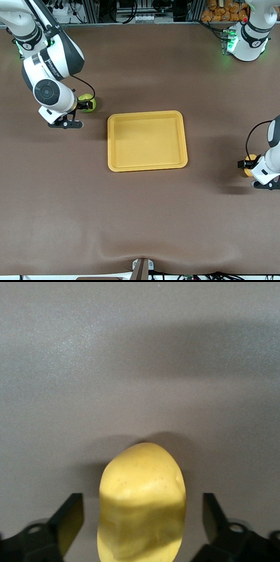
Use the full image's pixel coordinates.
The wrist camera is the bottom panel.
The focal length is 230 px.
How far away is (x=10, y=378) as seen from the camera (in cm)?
15.0

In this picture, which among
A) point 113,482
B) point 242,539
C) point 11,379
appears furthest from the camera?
point 11,379

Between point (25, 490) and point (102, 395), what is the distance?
0.313ft

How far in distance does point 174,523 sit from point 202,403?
7.5 cm

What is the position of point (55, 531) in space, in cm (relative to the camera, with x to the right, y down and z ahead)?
(-4.3, 5.6, 11.8)

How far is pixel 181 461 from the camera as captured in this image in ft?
0.509

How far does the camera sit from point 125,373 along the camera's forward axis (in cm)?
14.0

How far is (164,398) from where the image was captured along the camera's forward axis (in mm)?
143

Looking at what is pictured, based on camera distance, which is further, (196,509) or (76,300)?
(196,509)

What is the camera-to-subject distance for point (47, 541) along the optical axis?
10.1 centimetres

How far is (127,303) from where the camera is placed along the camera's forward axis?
0.426ft

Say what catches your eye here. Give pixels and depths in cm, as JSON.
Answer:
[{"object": "potato", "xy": [142, 506], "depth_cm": 12.5}]

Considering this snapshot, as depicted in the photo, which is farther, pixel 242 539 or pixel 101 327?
pixel 101 327

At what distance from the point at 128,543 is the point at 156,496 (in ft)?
0.103

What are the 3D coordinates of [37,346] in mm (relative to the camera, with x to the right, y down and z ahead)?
(-63, -46, 143)

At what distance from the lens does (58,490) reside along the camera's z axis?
17.1 centimetres

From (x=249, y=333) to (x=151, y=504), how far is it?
0.114m

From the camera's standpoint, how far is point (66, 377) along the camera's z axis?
0.476 ft
